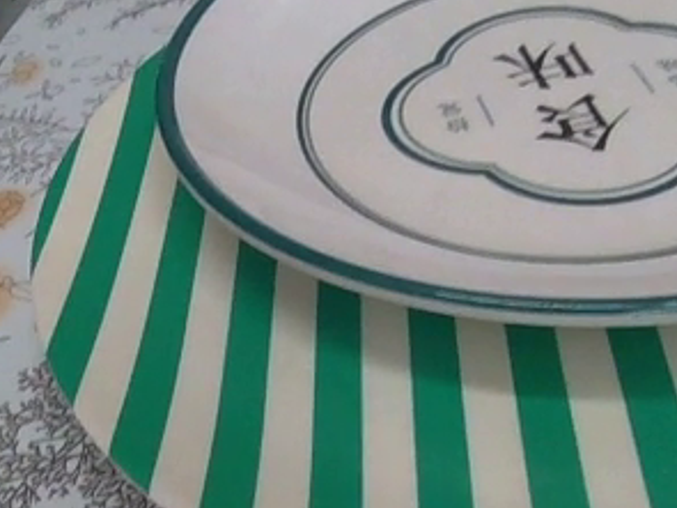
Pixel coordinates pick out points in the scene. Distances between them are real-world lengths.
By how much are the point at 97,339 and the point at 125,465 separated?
39mm

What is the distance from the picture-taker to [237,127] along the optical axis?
0.224m

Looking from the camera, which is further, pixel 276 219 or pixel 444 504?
pixel 276 219

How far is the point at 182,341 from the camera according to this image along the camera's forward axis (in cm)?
19.2

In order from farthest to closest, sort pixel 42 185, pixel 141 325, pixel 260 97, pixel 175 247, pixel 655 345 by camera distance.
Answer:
pixel 42 185 → pixel 260 97 → pixel 175 247 → pixel 141 325 → pixel 655 345

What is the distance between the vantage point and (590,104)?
22.8 centimetres

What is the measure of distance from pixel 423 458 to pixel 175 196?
105mm

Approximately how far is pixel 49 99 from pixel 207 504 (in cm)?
20.6

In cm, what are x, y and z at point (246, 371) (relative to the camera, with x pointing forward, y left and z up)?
(18.3, 1.9, -2.4)

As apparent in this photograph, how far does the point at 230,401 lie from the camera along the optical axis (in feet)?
0.581

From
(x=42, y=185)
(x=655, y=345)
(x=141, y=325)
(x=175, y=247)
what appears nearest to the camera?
(x=655, y=345)

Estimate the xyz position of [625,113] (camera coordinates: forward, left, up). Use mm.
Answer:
(224, -68, 33)

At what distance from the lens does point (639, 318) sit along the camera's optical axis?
14.9cm

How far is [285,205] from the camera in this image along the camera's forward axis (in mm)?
197

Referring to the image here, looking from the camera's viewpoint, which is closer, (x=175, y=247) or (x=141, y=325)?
(x=141, y=325)

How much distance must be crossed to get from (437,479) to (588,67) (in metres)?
0.129

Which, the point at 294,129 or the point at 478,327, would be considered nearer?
the point at 478,327

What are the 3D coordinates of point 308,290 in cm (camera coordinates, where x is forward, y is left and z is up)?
(19.8, 0.7, -0.8)

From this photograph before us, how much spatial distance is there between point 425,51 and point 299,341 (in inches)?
4.15

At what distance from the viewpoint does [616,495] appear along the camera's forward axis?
151 millimetres

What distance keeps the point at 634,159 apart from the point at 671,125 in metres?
0.016

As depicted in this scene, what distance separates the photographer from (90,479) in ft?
0.635

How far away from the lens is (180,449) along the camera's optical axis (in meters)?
0.166
